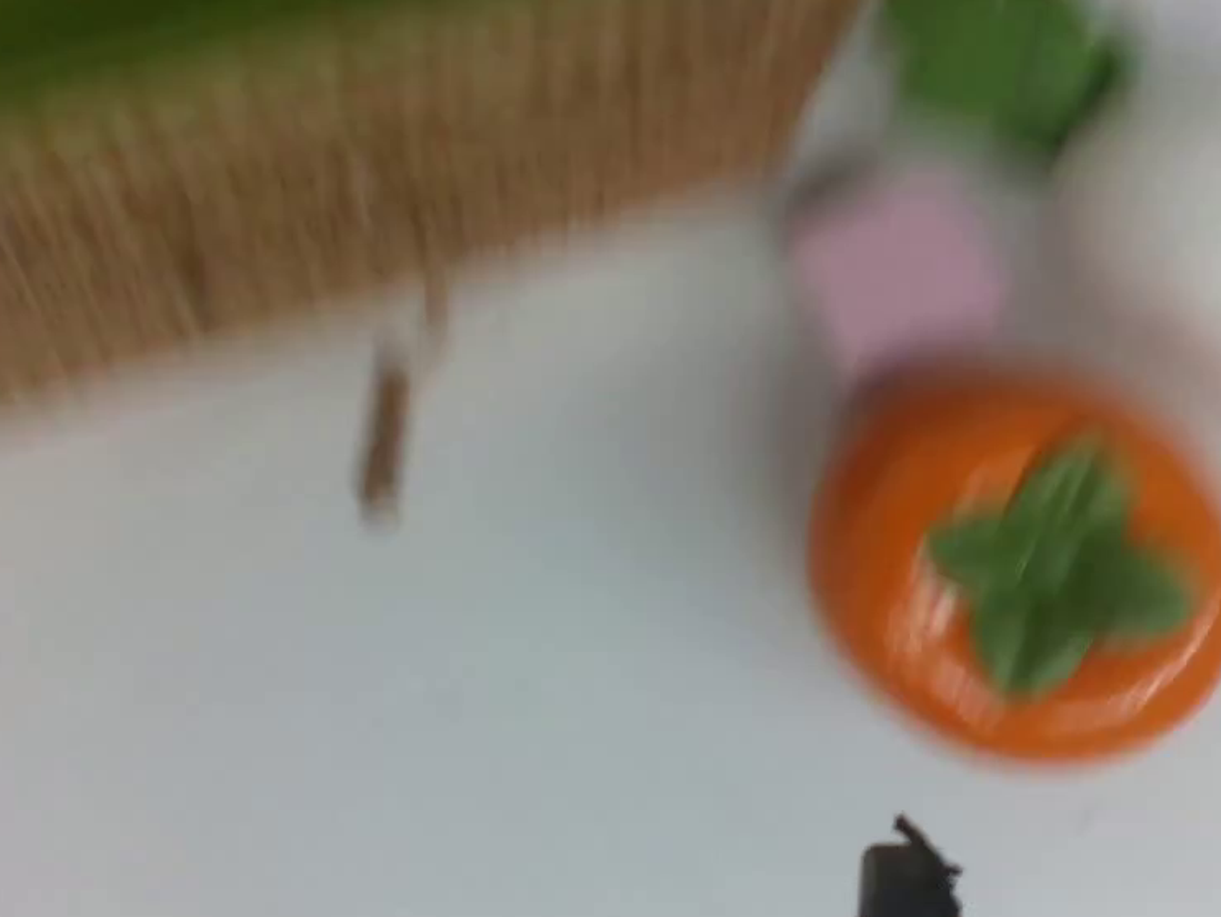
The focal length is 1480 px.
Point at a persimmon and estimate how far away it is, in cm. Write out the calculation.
Location: (1030, 562)
Edges: (953, 737), (1104, 394)
Span in pixels = sqrt((1104 - 953)**2 + (737 - 394)**2) = 375 px
True span ~ 6.8 cm
Distance from the camera = focal length * true span / span in pixels = 1480 * 6.8 / 375 = 26.8 cm
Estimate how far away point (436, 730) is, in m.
0.324
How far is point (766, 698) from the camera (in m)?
0.326
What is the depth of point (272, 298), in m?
0.288
